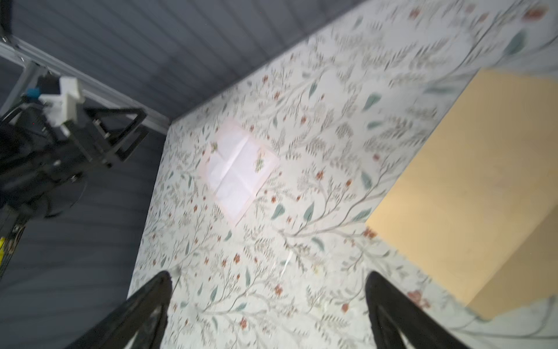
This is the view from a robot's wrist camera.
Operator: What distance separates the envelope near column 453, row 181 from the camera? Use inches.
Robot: 8.5 inches
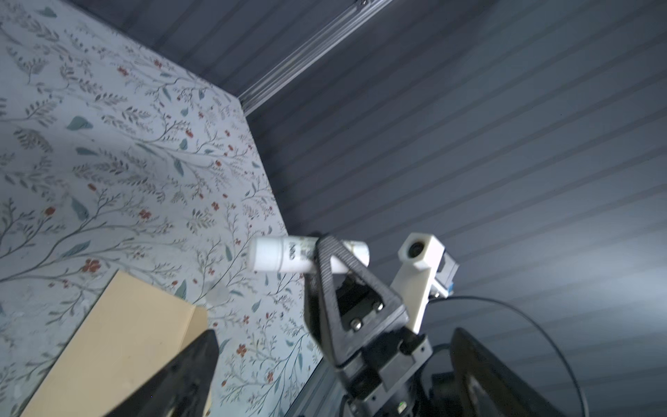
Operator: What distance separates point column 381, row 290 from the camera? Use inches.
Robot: 6.7 inches
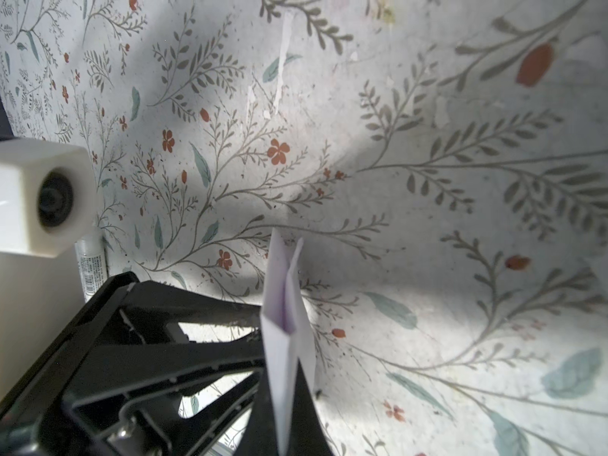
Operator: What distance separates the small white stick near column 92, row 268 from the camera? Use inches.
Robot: 11.6 inches
